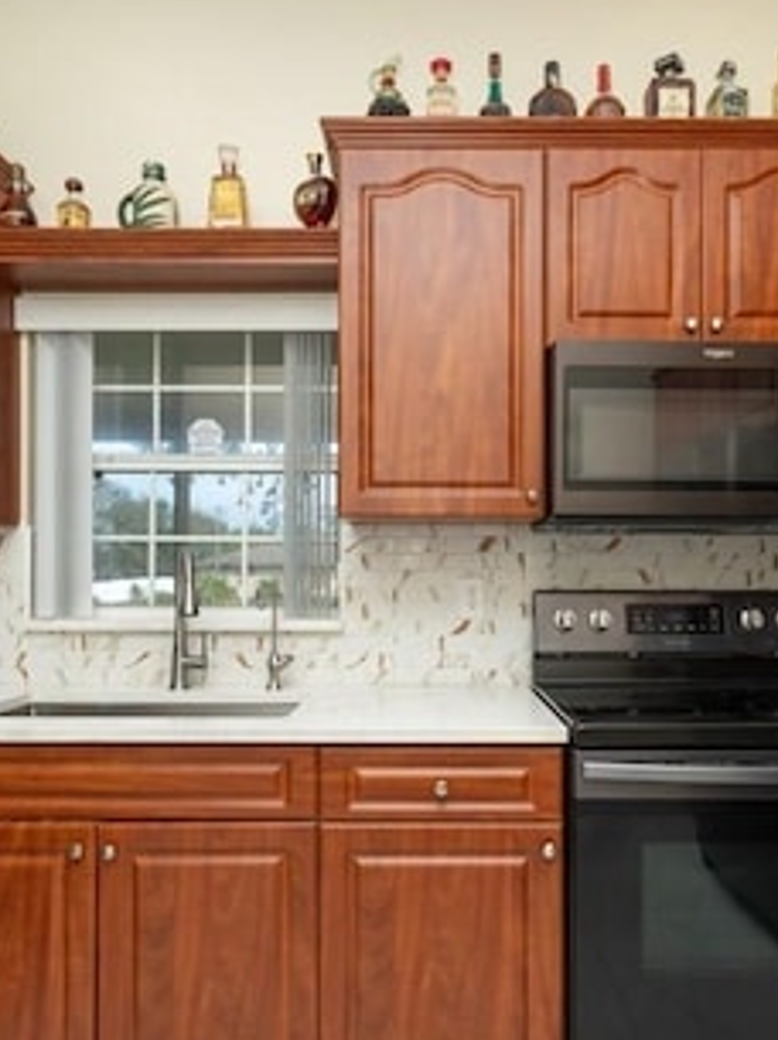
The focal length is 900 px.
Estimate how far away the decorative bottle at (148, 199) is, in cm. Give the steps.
Edge pixels: (149, 160), (149, 229)
Physical span ≈ 18.1 cm
Span in pixels = 229 - 160 = 69 px
Depth = focal length · physical span / span in pixels = 900 · 18.1 / 69 = 236.1 cm
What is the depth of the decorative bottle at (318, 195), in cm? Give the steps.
Edge pixels: (314, 151), (314, 229)
Physical span ≈ 20.2 cm
Span in pixels = 229 - 151 = 78 px
Depth = focal length · physical span / span in pixels = 900 · 20.2 / 78 = 233.1 cm
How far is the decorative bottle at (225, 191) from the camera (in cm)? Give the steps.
Edge pixels: (227, 144), (227, 227)
Physical span ≈ 21.8 cm
Span in pixels = 227 - 144 = 83 px
Depth = focal length · physical span / span in pixels = 900 · 21.8 / 83 = 236.4 cm
